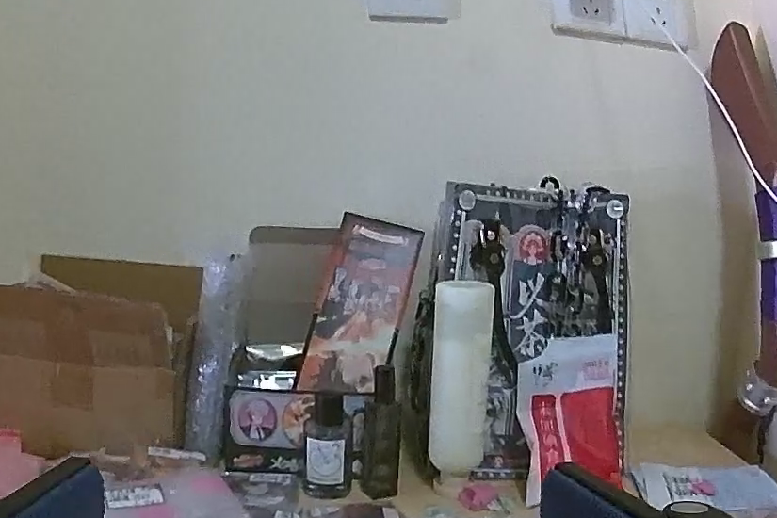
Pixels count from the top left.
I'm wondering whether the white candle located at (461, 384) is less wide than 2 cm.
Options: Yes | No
No
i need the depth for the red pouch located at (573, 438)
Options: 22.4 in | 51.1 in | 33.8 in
22.4 in
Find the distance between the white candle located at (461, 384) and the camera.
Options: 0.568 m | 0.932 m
0.568 m
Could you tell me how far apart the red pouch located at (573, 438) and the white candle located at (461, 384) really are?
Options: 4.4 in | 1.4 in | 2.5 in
4.4 in
